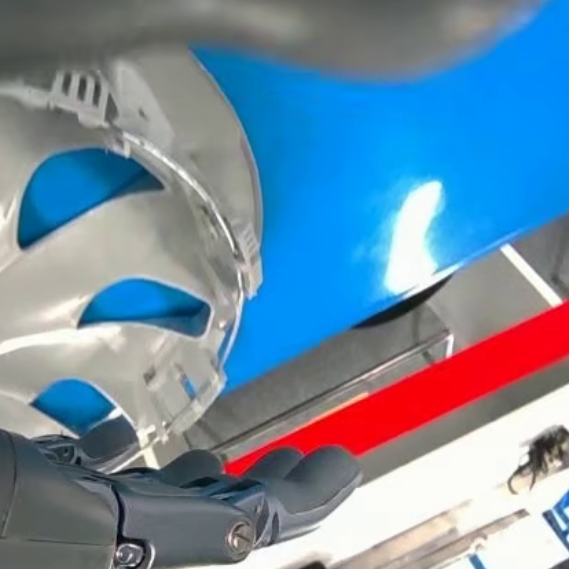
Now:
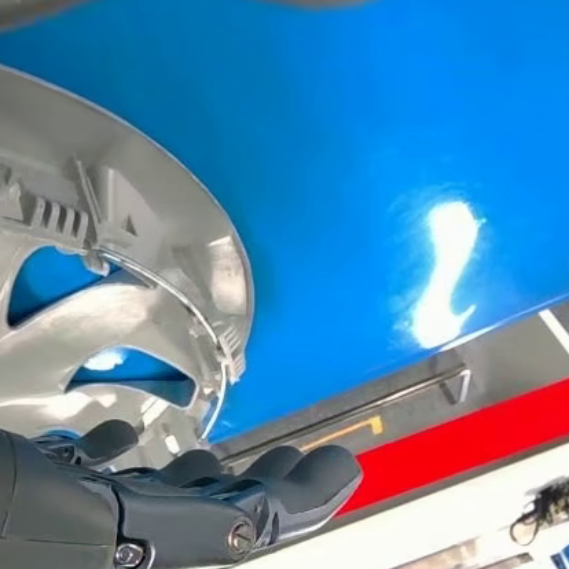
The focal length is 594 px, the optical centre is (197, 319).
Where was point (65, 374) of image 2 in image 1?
[76, 307]
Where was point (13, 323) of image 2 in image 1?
[23, 246]
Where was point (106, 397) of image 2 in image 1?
[117, 339]
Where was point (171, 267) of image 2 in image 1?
[187, 165]
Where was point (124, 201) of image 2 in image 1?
[136, 91]
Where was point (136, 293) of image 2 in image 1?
[147, 210]
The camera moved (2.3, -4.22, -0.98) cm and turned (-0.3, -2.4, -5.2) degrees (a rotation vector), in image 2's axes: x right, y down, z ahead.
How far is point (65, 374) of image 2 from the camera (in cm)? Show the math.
In image 1: (76, 307)
Lens distortion: small
Without the rotation = (76, 307) rotated by (0.3, 2.4, 5.2) degrees = (103, 294)
Parallax in y = 294 - 374 = -80 px
Pixels from centre = 294 - 319 = -25 px
Depth = (focal length * move down - pixels from centre * move ahead) / parallax = (594 * (-4.22) - (-25) * (-0.98)) / (-80) = (-2506.68 - 24.5) / (-80) = -2531.18 / (-80) = 31.6 cm
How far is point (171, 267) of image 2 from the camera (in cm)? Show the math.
In image 1: (187, 165)
Lens distortion: small
Without the rotation = (187, 165) rotated by (0.3, 2.4, 5.2) degrees = (226, 162)
Parallax in y = 162 - 267 = -105 px
Pixels from centre = 162 - 319 = -157 px
Depth = (focal length * move down - pixels from centre * move ahead) / parallax = (594 * (-4.22) - (-157) * (-0.98)) / (-105) = (-2506.68 - 153.86) / (-105) = -2660.54 / (-105) = 25.3 cm
